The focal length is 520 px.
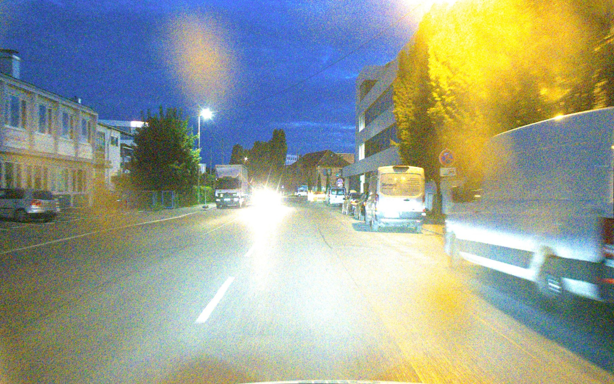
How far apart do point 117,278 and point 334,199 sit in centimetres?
4362

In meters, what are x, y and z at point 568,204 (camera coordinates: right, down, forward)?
(3.27, 0.19, 6.60)

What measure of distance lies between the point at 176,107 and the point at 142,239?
35998 millimetres

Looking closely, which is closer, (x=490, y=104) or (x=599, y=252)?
(x=599, y=252)

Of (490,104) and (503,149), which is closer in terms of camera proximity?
(503,149)

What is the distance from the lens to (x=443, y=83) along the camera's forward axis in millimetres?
21655

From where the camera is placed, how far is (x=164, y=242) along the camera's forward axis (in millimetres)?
15451

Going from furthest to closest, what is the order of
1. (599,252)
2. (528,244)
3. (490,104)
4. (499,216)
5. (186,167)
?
(186,167) → (490,104) → (499,216) → (528,244) → (599,252)

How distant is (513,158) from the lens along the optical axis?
827 cm

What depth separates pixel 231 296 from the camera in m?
7.49

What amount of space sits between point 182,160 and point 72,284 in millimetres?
42153

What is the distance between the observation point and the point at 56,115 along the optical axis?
32.0 m

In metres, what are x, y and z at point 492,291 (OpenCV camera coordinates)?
(2.87, 1.55, 8.21)

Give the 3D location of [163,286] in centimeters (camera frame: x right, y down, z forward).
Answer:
(-238, 149, 829)

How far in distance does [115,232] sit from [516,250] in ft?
52.0

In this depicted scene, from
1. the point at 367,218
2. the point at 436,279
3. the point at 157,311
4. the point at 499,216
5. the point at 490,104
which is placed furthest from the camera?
the point at 367,218

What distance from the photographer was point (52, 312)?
6621 mm

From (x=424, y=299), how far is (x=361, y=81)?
57914 mm

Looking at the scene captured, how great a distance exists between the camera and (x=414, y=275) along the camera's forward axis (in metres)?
9.57

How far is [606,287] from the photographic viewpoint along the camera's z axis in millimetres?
5797

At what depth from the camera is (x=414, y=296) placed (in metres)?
7.59

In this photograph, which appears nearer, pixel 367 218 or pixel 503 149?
pixel 503 149

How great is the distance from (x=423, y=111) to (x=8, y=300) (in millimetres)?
23549
